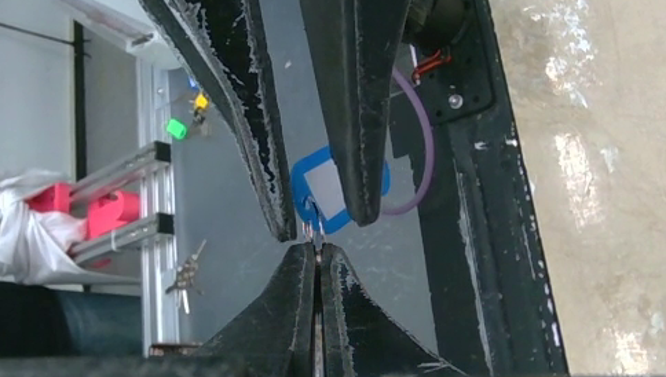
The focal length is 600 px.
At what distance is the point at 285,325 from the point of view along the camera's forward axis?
0.303 feet

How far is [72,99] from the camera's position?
2.764 m

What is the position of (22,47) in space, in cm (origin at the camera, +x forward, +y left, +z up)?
(265.3, 140.1, 63.7)

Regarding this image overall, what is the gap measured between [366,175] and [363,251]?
49.4 centimetres

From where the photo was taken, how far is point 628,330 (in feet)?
1.501

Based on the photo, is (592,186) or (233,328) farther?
(592,186)

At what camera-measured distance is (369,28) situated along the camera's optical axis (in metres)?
0.116

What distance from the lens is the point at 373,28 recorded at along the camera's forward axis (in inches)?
4.60

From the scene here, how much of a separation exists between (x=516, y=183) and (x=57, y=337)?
74.1 cm

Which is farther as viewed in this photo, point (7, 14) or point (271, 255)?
point (7, 14)

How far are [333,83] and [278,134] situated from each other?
0.019 m

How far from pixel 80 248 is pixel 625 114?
82.4 cm

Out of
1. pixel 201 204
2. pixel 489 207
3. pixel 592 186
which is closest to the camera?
pixel 592 186

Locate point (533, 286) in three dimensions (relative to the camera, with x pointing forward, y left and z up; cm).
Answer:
(50.7, -16.9, -8.3)

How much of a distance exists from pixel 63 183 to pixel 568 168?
0.827 metres

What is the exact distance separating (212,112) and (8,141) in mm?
2041

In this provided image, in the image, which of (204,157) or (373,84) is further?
(204,157)

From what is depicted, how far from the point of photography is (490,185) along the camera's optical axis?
54.4cm

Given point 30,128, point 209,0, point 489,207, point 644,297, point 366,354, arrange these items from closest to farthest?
1. point 366,354
2. point 209,0
3. point 644,297
4. point 489,207
5. point 30,128

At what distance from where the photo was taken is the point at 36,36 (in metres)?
2.716

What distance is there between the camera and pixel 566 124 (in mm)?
511

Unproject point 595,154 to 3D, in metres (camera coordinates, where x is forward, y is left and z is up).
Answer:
(0.491, -0.215, 0.028)

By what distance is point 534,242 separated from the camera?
51.3cm
